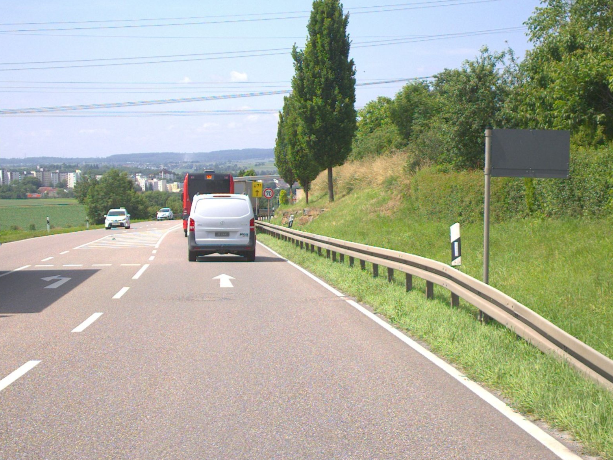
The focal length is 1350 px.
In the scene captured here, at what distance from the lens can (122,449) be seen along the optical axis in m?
8.51

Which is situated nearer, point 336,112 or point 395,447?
point 395,447

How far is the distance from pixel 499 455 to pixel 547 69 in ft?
113

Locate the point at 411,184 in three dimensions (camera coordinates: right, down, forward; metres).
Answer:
(4.21, -1.79, 54.32)

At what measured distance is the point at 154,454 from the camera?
8249mm

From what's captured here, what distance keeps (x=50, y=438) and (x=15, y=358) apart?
477cm

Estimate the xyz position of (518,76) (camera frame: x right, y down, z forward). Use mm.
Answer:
(7676, -5525, 48905)

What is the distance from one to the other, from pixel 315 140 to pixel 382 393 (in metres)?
58.8

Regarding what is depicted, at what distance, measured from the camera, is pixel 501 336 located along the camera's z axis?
1317cm

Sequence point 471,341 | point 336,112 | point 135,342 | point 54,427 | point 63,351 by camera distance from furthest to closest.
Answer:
1. point 336,112
2. point 135,342
3. point 63,351
4. point 471,341
5. point 54,427

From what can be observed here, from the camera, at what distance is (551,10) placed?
48.2m

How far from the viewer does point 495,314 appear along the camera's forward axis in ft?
49.3

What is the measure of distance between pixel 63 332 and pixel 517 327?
18.5ft

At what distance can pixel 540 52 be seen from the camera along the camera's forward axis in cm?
4259

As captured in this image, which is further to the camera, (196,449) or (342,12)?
(342,12)

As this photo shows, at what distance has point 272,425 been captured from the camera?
931cm

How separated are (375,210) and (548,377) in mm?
43739

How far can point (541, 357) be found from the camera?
11.9m

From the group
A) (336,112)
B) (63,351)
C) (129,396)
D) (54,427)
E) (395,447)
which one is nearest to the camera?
(395,447)

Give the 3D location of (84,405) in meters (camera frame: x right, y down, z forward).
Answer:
(-1.69, 1.34, 10.30)

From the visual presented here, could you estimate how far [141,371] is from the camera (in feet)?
40.6

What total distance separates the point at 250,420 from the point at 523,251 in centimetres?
1557

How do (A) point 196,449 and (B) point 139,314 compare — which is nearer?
(A) point 196,449
